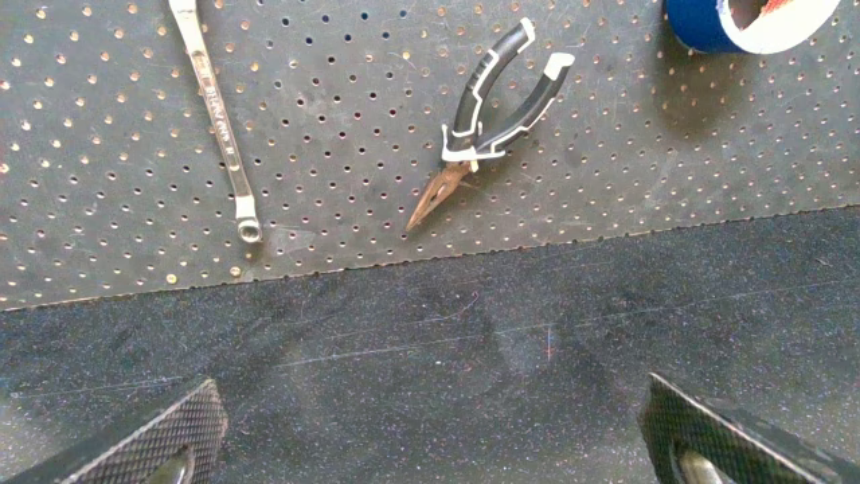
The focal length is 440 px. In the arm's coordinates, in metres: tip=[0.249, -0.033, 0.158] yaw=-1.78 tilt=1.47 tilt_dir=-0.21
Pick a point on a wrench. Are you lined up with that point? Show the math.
Wrench: pixel (215, 121)
Going straight down, the gripper lands: below the picture
Error right in the picture ≈ -0.156 m
Error up in the picture ≈ 0.226 m
Picture right, in the arm's axes = (cos(yaw), sin(yaw)) = (cos(-1.78), sin(-1.78)) = (-0.208, -0.978)
Picture up, in the arm's axes = (-sin(yaw), cos(yaw)) = (0.978, -0.208)
Move = error right × picture right + error up × picture up = -0.156 × (-0.208, -0.978) + 0.226 × (0.978, -0.208) = (0.253, 0.106) m
New position = tip + move = (0.249, -0.033) + (0.253, 0.106) = (0.502, 0.073) m
Distance to move = √(0.253² + 0.106²) = 0.274 m
Lined up (within 0.02 m)? 0.274 ≥ 0.02, so no
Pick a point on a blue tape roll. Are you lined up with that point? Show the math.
Blue tape roll: pixel (747, 22)
Going straight down, the gripper lands: below the picture
Error right in the picture ≈ 0.220 m
Error up in the picture ≈ 0.303 m
Picture right, in the arm's axes = (cos(yaw), sin(yaw)) = (cos(-1.78), sin(-1.78)) = (-0.208, -0.978)
Picture up, in the arm's axes = (-sin(yaw), cos(yaw)) = (0.978, -0.208)
Move = error right × picture right + error up × picture up = 0.220 × (-0.208, -0.978) + 0.303 × (0.978, -0.208) = (0.251, -0.278) m
New position = tip + move = (0.249, -0.033) + (0.251, -0.278) = (0.500, -0.311) m
Distance to move = √(0.251² + (-0.278)²) = 0.375 m
Lined up (within 0.02 m)? 0.375 ≥ 0.02, so no
